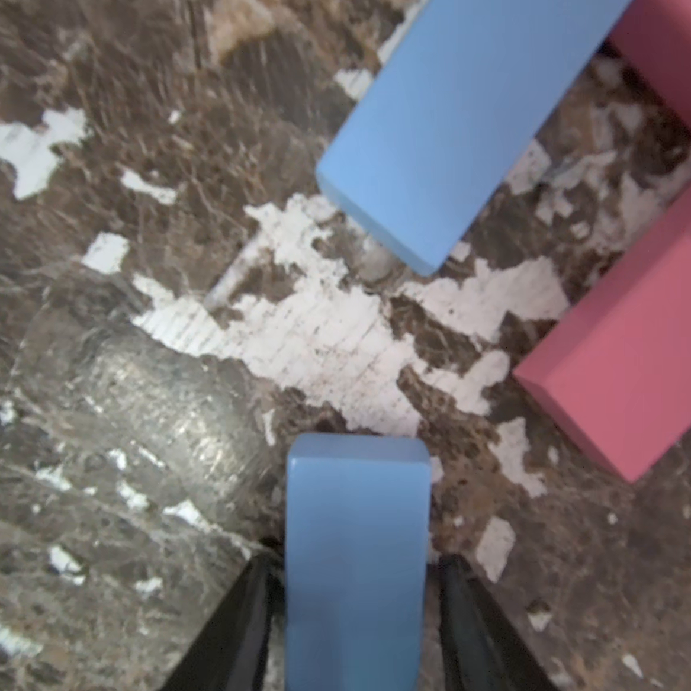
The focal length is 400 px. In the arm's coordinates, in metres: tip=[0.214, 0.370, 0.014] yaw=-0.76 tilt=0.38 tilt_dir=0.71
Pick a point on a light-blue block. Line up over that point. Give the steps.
Light-blue block: pixel (357, 500)
Where the gripper would land: (357, 579)
Error right in the picture: about -0.001 m
Error up in the picture: about 0.024 m
Picture right, in the arm's axes = (cos(yaw), sin(yaw)) = (cos(-0.76), sin(-0.76)) = (0.725, -0.689)
Picture up, in the arm's axes = (-sin(yaw), cos(yaw)) = (0.689, 0.725)
Move = error right * picture right + error up * picture up = -0.001 * (0.725, -0.689) + 0.024 * (0.689, 0.725) = (0.016, 0.018) m
Goal = tip + move = (0.214, 0.370) + (0.016, 0.018) = (0.230, 0.388) m
Distance to move = sqrt(0.016^2 + 0.018^2) = 0.024 m
Already lined up (within 0.02 m)? 0.024 >= 0.02, so no
